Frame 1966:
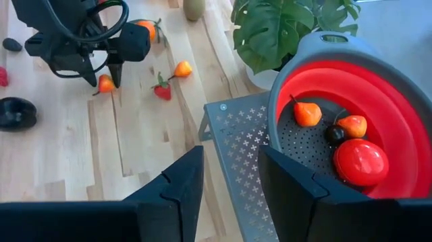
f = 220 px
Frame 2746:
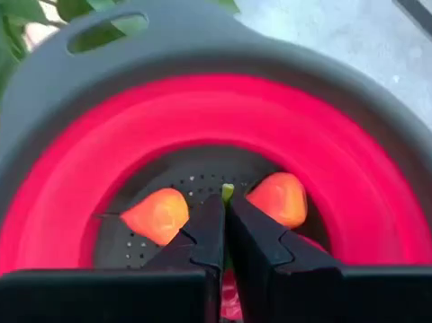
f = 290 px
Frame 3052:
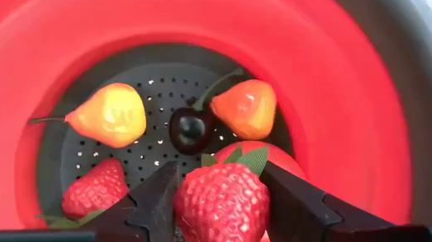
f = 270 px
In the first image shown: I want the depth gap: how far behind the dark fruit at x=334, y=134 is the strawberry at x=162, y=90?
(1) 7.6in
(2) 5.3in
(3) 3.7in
2
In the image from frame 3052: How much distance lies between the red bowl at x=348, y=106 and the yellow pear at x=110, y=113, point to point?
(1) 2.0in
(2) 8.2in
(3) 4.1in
3
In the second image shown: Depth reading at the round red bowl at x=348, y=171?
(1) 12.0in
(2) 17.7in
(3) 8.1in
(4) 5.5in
4
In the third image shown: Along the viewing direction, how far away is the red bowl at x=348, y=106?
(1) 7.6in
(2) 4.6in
2
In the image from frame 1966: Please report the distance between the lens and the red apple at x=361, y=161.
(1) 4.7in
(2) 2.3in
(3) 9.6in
3
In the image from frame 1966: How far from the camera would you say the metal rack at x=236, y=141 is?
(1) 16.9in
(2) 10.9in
2
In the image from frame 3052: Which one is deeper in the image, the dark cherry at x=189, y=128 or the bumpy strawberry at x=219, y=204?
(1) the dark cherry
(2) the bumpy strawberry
1
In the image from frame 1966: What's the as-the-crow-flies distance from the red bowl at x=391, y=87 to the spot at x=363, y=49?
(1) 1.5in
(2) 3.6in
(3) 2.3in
3
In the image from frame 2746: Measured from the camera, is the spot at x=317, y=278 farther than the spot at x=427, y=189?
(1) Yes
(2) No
2
